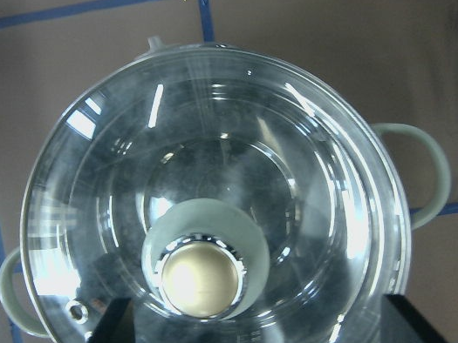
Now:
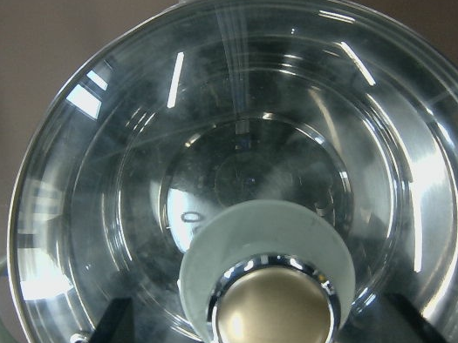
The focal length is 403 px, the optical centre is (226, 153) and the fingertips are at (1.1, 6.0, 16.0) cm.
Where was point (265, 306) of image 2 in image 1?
[196, 268]
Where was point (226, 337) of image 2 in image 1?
[167, 286]
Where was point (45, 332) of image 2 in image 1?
[49, 303]
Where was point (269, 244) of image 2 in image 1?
[203, 227]
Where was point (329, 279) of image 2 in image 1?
[243, 255]
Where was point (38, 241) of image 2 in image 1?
[44, 241]
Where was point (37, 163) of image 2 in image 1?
[42, 175]
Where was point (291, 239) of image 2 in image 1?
[220, 225]
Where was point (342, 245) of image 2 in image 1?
[259, 232]
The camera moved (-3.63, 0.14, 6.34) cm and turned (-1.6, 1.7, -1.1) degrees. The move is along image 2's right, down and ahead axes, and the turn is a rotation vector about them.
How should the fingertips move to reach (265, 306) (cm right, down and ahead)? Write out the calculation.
Same point in image 1: (196, 268)
Lens distortion: small
With the camera's turn undone = (196, 268) rotated by (1.6, -1.7, 1.1) degrees = (182, 256)
Disparity in x = 182 - 265 = -83 px
Pixels from centre = 182 - 226 = -44 px
Depth = (focal length · move right - pixels from centre · move ahead) / disparity = (403 · (-3.63) - (-44) · 6.34) / (-83) = (-1462.89 - (-278.96)) / (-83) = -1183.93 / (-83) = 14.3 cm
Right of the camera = (x - centre x) · depth / focal length = (265 - 226) · 14.3 / 403 = 1.4 cm
Down from the camera = (y - centre y) · depth / focal length = (306 - 153) · 14.3 / 403 = 5.4 cm
Offset = (right, down, depth) - fingertips = (1.4, 5.4, 14.3) - (1.1, 6.0, 16.0) = (0.3, -0.6, -1.7) cm
If I closed now, would that point be between the fingertips? yes
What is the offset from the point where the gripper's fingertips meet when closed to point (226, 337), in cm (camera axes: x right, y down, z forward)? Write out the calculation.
Same point in image 1: (167, 286)
Lens distortion: small
With the camera's turn undone = (167, 286) rotated by (1.6, -1.7, 1.1) degrees = (153, 273)
Disparity in x = 153 - 226 = -73 px
Pixels from centre = 153 - 226 = -73 px
Depth = (focal length · move right - pixels from centre · move ahead) / disparity = (403 · (-3.63) - (-73) · 6.34) / (-73) = (-1462.89 - (-462.82)) / (-73) = -1000.07 / (-73) = 13.7 cm
Right of the camera = (x - centre x) · depth / focal length = (226 - 226) · 13.7 / 403 = 0.0 cm
Down from the camera = (y - centre y) · depth / focal length = (337 - 153) · 13.7 / 403 = 6.3 cm
Offset = (right, down, depth) - fingertips = (0.0, 6.3, 13.7) - (1.1, 6.0, 16.0) = (-1.1, 0.3, -2.3) cm
If I closed now, would that point be between the fingertips? yes
